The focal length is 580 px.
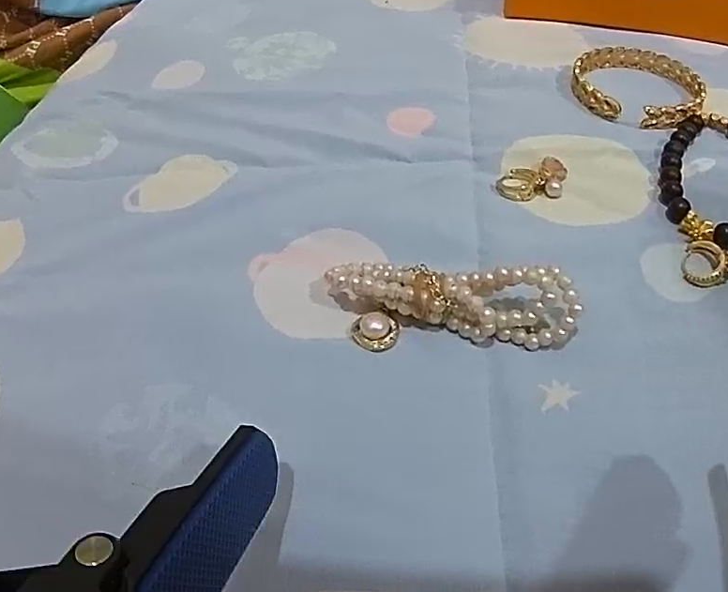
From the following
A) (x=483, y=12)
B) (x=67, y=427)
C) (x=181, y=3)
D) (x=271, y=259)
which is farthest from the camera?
(x=181, y=3)

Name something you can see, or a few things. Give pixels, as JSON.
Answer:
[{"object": "pearl bracelet", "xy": [456, 299]}]

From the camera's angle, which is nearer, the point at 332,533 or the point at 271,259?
the point at 332,533

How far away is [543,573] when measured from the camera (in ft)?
0.365

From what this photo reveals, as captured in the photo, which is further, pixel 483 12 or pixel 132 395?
pixel 483 12

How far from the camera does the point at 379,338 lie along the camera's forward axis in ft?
0.508

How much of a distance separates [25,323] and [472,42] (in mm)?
227

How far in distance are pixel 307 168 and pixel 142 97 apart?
0.117 m

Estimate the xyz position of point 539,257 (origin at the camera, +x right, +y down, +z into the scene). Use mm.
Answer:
(52, -11, 167)

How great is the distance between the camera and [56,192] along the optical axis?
220 mm

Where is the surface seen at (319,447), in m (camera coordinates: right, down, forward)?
(-0.012, 0.037, 0.139)

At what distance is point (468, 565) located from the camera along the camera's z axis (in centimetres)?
11.6

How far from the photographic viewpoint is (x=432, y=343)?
0.502ft

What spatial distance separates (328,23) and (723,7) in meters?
0.210

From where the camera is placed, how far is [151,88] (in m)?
0.263

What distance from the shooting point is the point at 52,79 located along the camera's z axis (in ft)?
1.636

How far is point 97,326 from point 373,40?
0.607 ft

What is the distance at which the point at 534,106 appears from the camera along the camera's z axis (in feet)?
0.708
